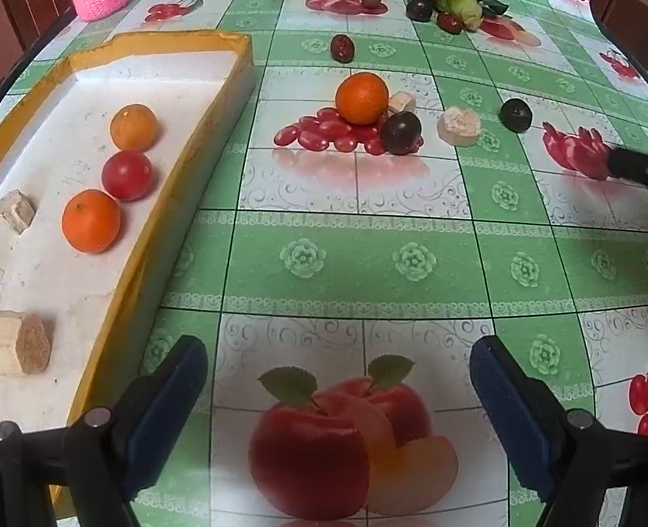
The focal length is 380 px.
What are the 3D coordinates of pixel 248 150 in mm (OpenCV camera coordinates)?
(-47, -70, 222)

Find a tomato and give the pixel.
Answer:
(127, 176)

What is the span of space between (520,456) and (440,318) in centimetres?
10.9

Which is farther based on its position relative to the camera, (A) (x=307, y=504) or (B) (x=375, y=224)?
(B) (x=375, y=224)

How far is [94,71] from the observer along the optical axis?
0.814 ft

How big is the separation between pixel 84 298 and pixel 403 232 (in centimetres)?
17.8

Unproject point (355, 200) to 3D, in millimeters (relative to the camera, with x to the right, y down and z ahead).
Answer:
(18, -35, 207)

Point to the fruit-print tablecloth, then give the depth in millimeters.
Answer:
[404, 255], 193 millimeters

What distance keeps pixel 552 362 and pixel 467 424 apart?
5.9 centimetres

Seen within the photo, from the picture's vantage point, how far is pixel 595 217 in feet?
0.691

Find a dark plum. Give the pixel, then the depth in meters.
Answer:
[402, 132], 0.210 meters

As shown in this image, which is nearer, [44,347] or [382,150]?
[44,347]

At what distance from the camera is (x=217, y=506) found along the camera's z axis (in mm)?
133

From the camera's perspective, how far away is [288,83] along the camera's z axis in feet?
0.833

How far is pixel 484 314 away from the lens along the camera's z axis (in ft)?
0.584

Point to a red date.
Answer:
[341,47]

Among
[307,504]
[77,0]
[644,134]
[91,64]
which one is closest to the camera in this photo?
[307,504]

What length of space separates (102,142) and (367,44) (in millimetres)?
232

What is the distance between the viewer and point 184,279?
181mm

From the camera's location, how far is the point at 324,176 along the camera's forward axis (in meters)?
0.214

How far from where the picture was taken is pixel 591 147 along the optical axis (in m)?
0.245

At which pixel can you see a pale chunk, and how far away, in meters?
(458,125), 0.221 meters

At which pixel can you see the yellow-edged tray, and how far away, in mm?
(197, 133), 168 mm
